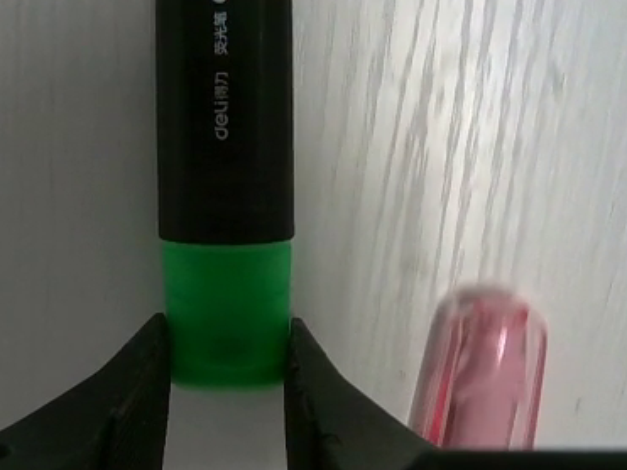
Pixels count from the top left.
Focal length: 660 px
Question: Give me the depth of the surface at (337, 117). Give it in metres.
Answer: Around 0.138 metres.

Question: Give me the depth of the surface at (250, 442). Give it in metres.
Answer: Around 0.155 metres.

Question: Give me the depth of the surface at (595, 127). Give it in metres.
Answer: Around 0.141 metres.

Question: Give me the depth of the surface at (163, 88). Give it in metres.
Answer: Around 0.123 metres.

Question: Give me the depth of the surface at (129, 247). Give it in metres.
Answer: Around 0.143 metres.

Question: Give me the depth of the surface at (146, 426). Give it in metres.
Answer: Around 0.099 metres.

